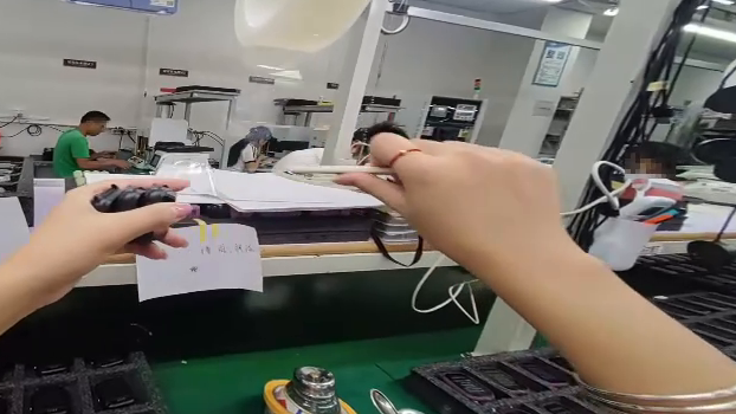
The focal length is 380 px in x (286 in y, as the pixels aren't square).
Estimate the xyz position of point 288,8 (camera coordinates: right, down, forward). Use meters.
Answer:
(-0.044, -0.178, 0.257)

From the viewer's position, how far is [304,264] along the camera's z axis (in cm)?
51.1

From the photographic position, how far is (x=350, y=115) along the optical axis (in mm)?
951

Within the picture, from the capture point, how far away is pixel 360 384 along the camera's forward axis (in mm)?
603

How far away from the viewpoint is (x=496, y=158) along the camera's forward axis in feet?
0.93

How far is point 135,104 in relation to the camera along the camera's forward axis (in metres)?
2.79

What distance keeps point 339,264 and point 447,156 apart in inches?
11.92

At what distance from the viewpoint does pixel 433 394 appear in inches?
24.39

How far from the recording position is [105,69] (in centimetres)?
253.6

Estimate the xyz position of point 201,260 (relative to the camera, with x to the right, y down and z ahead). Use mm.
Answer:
(-155, 79, 382)

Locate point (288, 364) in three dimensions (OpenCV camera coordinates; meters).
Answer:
(-0.108, 0.310, 0.608)

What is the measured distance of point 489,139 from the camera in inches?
215.06

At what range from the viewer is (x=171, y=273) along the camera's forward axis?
362mm
